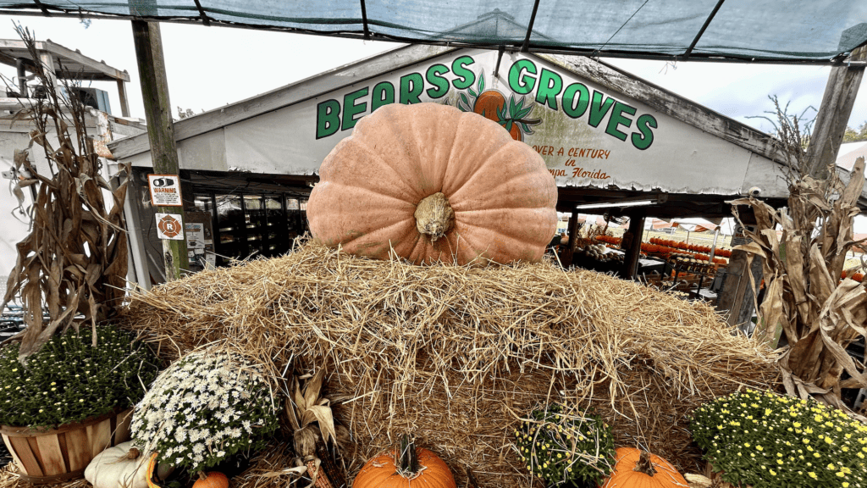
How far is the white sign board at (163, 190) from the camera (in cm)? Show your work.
Edge pixels: (149, 189), (180, 189)
Real span ≈ 27.1 cm
Span in pixels = 180 − 149 = 31 px
Focal length ≈ 290 px
Depth = focal length × real span / span in pixels = 290 × 27.1 / 31 = 253.5 cm
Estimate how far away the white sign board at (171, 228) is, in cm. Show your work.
Edge pixels: (156, 225), (182, 225)
Real span ≈ 23.5 cm
Span in pixels = 182 − 156 = 26 px
Depth = focal length × real span / span in pixels = 290 × 23.5 / 26 = 262.1 cm
